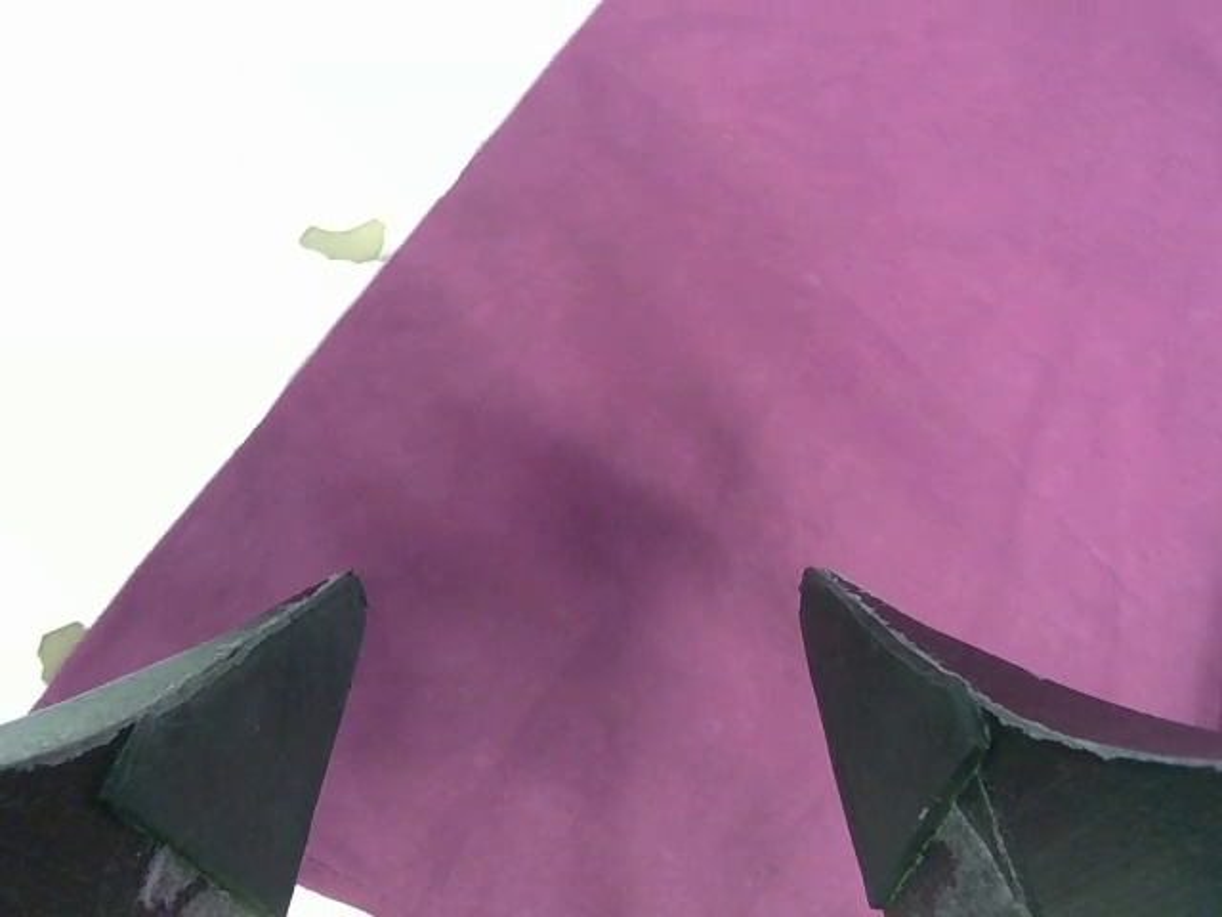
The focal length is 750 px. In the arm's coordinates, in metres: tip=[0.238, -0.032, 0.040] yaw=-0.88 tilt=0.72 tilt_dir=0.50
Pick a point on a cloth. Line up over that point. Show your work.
Cloth: at (799, 285)
Spot straight below the gripper: (566, 552)
Offset right in the picture: about 0.056 m
Offset up in the picture: about 0.063 m
Picture right, in the arm's axes = (cos(yaw), sin(yaw)) = (cos(-0.88), sin(-0.88)) = (0.637, -0.771)
Picture up, in the arm's axes = (-sin(yaw), cos(yaw)) = (0.771, 0.637)
Move = offset right * picture right + offset up * picture up = 0.056 * (0.637, -0.771) + 0.063 * (0.771, 0.637) = (0.084, -0.003) m
New position = tip + move = (0.238, -0.032) + (0.084, -0.003) = (0.322, -0.035) m
Length of the move = sqrt(0.084^2 + (-0.003)^2) = 0.084 m
Lined up before the move (within 0.02 m)? 0.084 >= 0.02, so no
